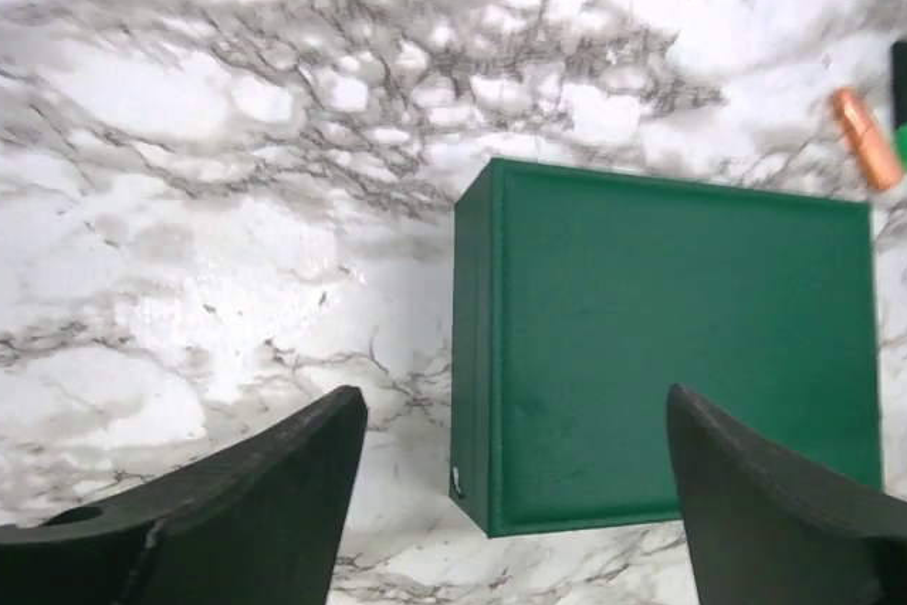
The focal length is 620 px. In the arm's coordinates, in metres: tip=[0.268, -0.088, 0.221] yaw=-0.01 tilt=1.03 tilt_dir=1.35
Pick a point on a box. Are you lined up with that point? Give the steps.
Box: at (645, 284)
Going straight down, the gripper lands at: (403, 400)
Error right in the picture ≈ 0.102 m
Error up in the picture ≈ 0.055 m
Picture right, in the arm's axes = (cos(yaw), sin(yaw)) = (cos(-0.01), sin(-0.01)) = (1.000, -0.010)
Picture up, in the arm's axes = (-sin(yaw), cos(yaw)) = (0.010, 1.000)
Move = error right · picture right + error up · picture up = 0.102 · (1.000, -0.010) + 0.055 · (0.010, 1.000) = (0.103, 0.054) m
New position = tip + move = (0.268, -0.088) + (0.103, 0.054) = (0.371, -0.034) m
Length of the move = √(0.103² + 0.054²) = 0.116 m
Lined up (within 0.02 m)? 0.116 ≥ 0.02, so no
